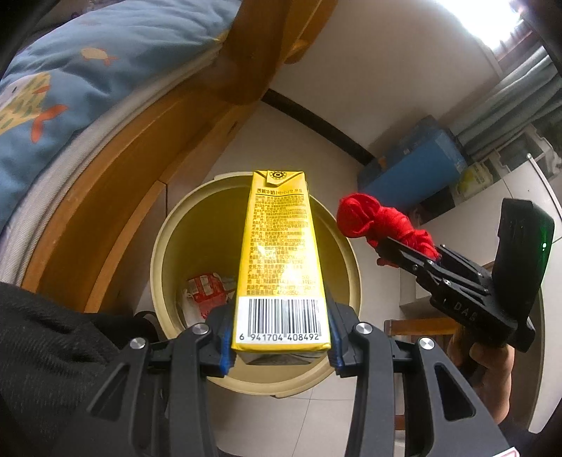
In this picture, how far from the camera is point (283, 152)?
Answer:
I'd estimate 76 cm.
In this picture, how far from the camera is point (265, 246)?
Answer:
I'd estimate 11 cm.
In this picture, how far from the camera is point (328, 152)?
Answer:
I'd estimate 90 cm.
